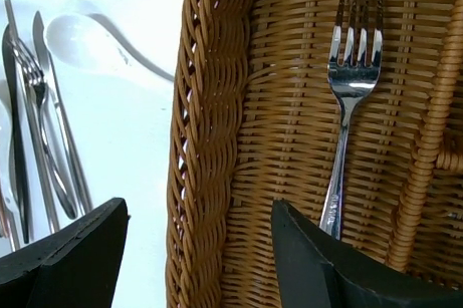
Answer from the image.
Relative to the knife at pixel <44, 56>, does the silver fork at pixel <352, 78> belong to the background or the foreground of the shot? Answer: the foreground
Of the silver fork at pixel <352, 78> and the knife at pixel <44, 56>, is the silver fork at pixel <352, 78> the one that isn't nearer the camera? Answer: no
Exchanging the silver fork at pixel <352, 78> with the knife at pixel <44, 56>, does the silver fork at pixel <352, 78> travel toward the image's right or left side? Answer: left
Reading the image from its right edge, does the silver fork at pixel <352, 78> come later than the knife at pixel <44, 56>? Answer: no
